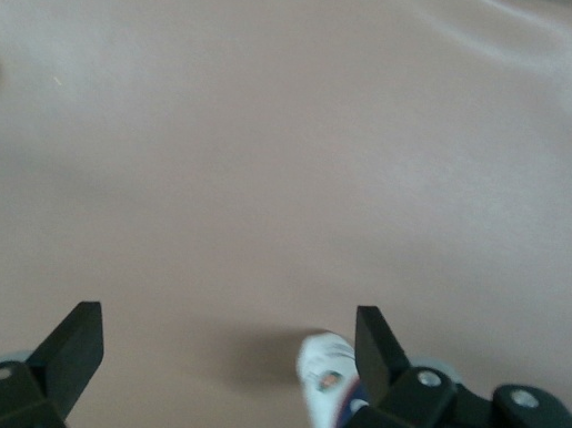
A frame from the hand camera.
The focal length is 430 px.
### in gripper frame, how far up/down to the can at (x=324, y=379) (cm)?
Move the gripper 18.3 cm down.

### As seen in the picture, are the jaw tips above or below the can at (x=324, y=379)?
In the picture, the jaw tips are above the can at (x=324, y=379).

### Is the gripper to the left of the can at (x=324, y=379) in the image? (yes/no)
yes

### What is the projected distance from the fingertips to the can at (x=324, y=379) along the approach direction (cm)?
Around 26.5 cm forward.

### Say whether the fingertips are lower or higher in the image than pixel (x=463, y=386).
The fingertips are higher in the image.

